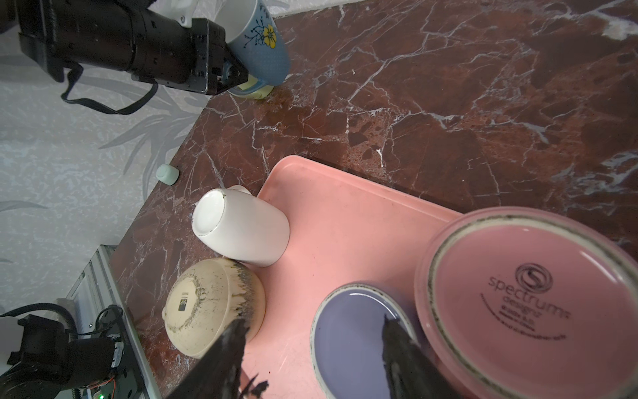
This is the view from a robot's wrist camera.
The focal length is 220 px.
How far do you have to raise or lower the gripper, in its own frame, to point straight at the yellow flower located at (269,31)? Go 5.7 inches up.
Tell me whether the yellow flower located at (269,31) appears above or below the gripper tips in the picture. The yellow flower located at (269,31) appears above the gripper tips in the picture.
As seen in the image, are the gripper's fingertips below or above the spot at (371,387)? In the image, the gripper's fingertips are above the spot at (371,387).
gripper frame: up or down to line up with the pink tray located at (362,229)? Go down.
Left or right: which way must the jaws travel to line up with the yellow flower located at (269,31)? left
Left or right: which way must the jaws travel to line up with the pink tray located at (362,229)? right
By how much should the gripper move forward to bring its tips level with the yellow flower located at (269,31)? 12.0 inches along the approach axis.
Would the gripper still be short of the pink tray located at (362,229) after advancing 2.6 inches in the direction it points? Yes
